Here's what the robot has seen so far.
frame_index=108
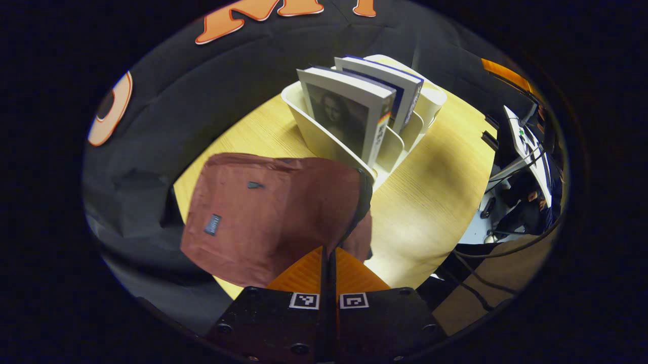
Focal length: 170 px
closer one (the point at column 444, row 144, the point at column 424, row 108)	The point at column 424, row 108.
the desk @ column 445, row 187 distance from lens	33.0 centimetres.
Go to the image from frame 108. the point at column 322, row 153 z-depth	34.9 centimetres.
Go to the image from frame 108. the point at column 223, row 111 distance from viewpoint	37.7 centimetres.
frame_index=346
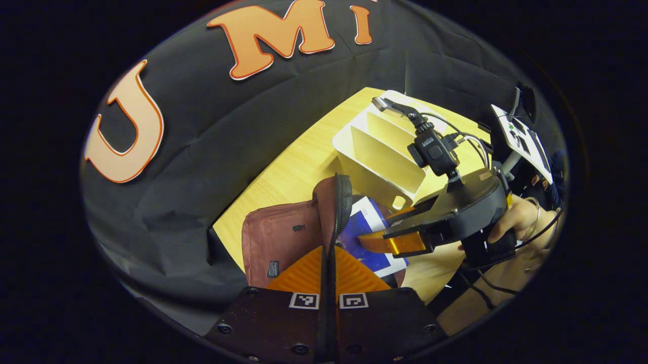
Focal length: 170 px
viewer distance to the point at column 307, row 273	9.5 centimetres.
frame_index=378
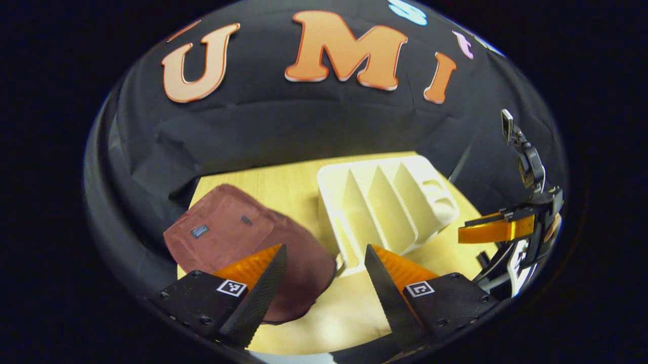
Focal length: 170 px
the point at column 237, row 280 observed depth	7.2 centimetres.
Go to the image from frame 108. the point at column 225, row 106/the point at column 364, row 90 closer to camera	The point at column 364, row 90.
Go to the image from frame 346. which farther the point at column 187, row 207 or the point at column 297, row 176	The point at column 297, row 176.
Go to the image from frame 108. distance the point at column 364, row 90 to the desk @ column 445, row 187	34.8 centimetres.
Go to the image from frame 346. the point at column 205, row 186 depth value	37.9 centimetres.
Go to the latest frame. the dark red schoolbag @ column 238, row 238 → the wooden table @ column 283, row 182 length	29.0 centimetres.
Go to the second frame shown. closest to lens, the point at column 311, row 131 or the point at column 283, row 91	The point at column 283, row 91.
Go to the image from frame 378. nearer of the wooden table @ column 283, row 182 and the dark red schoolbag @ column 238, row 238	The dark red schoolbag.
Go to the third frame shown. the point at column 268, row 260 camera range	10.3 centimetres.
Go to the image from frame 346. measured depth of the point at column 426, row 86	79.9 centimetres.
